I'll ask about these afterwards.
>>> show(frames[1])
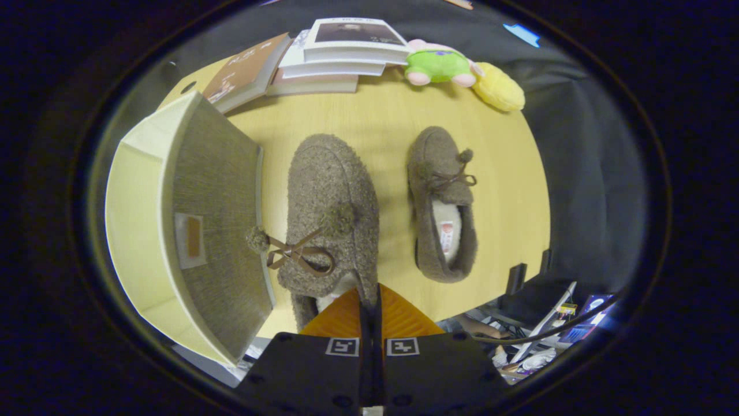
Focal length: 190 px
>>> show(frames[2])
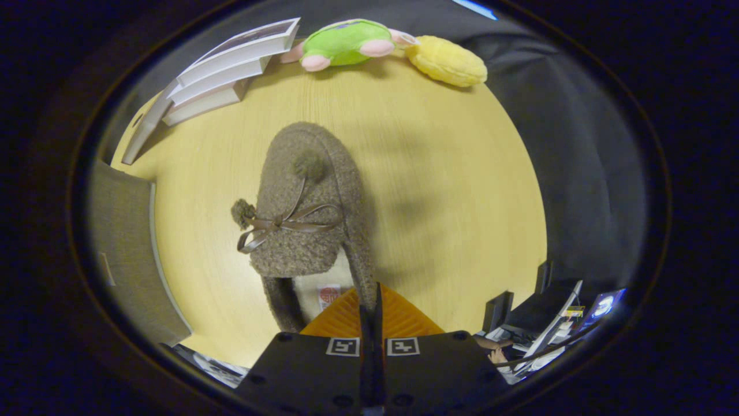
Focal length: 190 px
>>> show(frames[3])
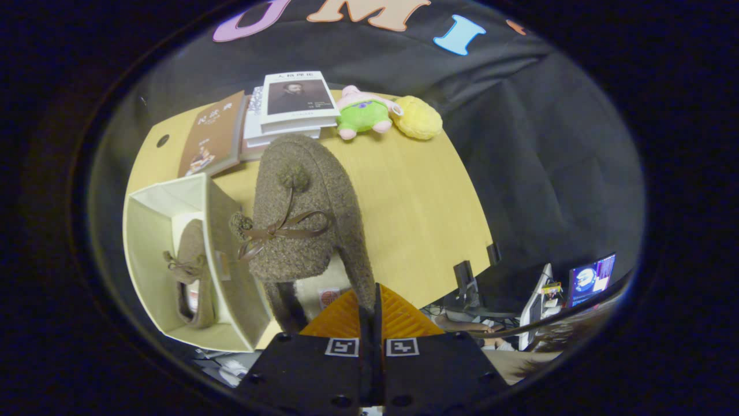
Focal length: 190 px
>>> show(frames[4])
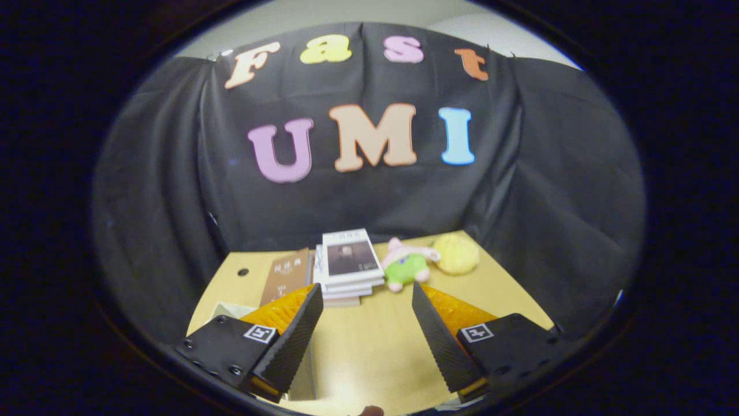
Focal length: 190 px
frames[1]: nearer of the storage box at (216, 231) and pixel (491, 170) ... storage box at (216, 231)
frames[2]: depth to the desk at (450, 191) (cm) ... 22.8
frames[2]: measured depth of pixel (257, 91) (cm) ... 18.6
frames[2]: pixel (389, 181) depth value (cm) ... 21.0
